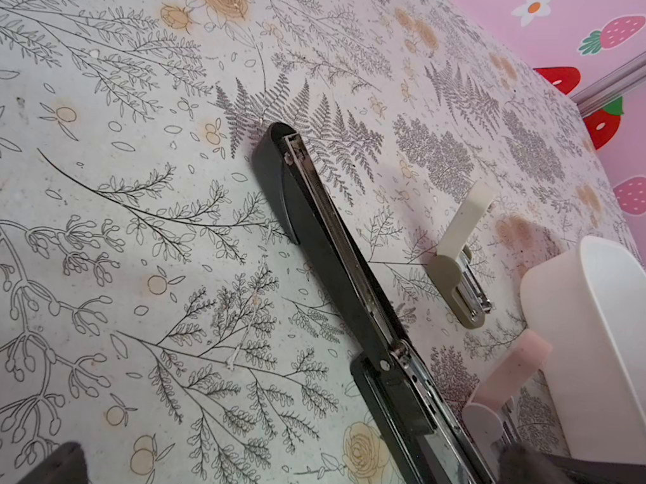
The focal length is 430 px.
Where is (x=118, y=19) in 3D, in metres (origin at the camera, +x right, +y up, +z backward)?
(-0.120, 0.121, -0.236)

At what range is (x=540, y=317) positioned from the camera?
0.39 metres

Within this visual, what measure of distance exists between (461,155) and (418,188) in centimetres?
10.4

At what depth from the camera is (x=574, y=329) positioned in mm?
365

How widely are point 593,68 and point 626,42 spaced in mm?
60

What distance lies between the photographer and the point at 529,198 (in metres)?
0.52

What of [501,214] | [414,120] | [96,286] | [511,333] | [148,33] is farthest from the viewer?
[501,214]

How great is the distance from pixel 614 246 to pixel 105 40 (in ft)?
1.51

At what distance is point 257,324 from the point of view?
0.22 m

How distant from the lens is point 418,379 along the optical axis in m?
0.24

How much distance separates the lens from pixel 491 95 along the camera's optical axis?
565 millimetres

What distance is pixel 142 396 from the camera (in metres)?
0.18

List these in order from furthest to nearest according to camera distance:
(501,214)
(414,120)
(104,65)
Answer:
(501,214), (414,120), (104,65)

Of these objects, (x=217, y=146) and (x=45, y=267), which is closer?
(x=45, y=267)

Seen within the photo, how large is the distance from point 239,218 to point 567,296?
28.8 cm

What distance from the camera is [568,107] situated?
0.79m

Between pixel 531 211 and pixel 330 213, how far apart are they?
0.35 metres

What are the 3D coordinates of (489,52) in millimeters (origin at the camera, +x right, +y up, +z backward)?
(241, 260, -629)

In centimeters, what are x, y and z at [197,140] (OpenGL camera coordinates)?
(-7.4, 5.5, -24.2)

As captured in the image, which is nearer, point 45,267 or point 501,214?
point 45,267

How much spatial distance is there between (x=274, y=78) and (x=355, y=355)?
0.19m

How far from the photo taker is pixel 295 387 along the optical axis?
227 mm

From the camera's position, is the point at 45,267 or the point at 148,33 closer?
the point at 45,267
